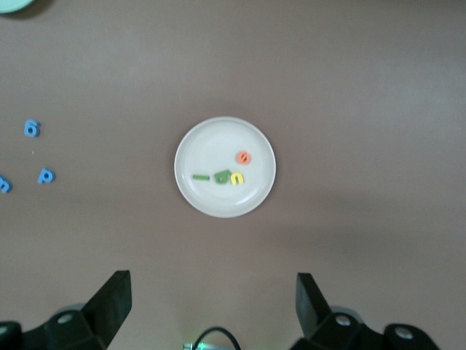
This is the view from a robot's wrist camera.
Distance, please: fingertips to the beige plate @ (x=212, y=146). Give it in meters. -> 0.418 metres
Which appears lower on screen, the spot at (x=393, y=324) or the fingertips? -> the spot at (x=393, y=324)
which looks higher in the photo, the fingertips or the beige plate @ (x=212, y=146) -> the beige plate @ (x=212, y=146)
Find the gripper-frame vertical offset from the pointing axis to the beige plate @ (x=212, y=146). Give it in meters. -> 0.072 metres up
